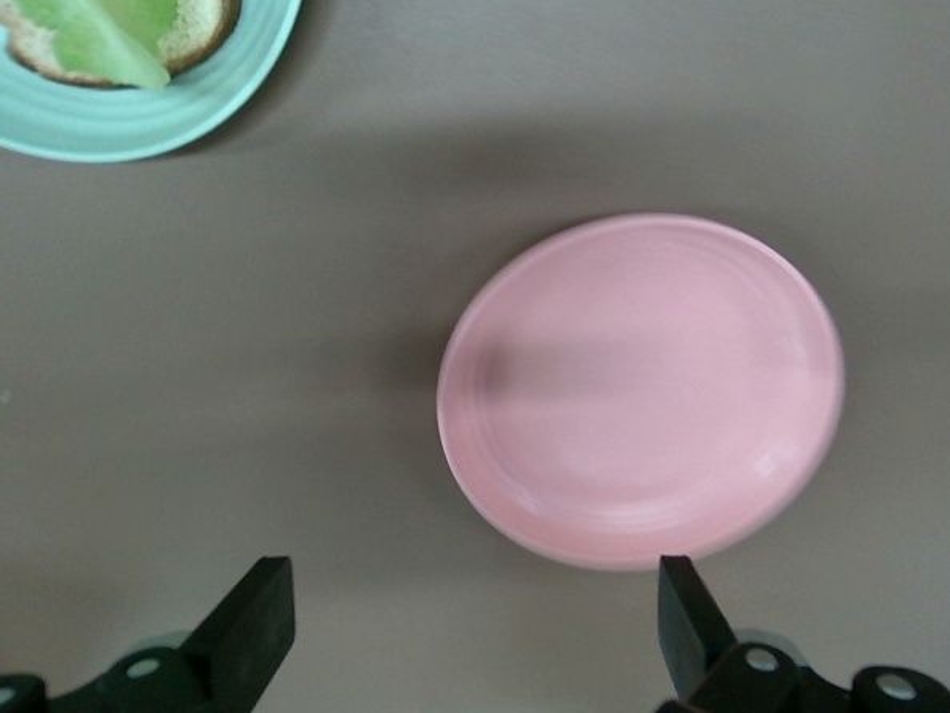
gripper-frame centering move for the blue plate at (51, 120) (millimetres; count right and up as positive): (-185, 144)
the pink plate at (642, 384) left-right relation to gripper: right
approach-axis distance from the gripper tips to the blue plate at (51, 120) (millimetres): 107
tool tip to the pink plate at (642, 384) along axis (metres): 0.17
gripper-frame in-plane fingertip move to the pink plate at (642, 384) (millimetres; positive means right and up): (76, 22)
